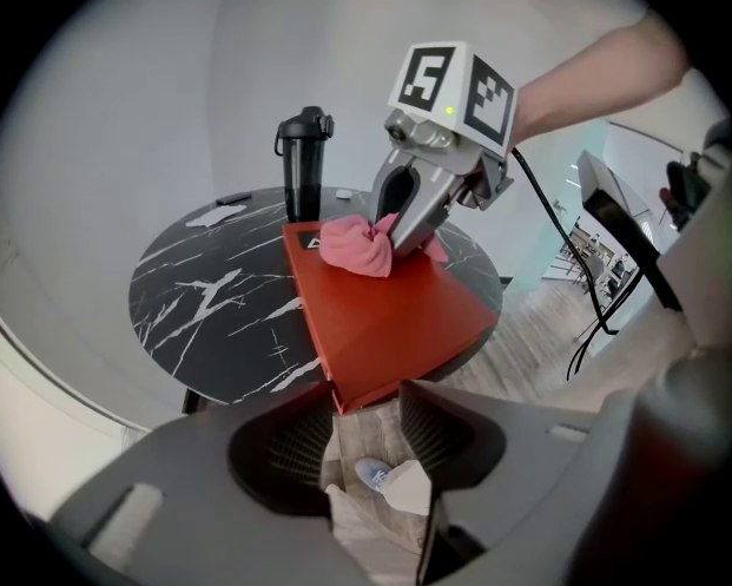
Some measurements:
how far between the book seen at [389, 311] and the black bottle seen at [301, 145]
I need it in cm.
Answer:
30.9
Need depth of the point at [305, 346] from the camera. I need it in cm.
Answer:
14.1
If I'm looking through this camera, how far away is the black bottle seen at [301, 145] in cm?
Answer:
23.9
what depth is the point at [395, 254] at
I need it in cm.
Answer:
17.0
